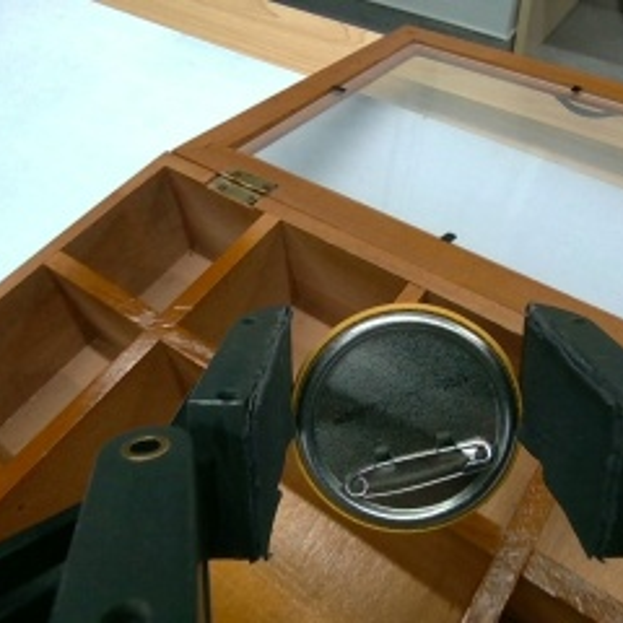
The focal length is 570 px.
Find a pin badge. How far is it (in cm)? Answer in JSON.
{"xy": [403, 419], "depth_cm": 9.3}
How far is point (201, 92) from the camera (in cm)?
35.7
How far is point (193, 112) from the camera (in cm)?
34.5
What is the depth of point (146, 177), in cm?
23.1
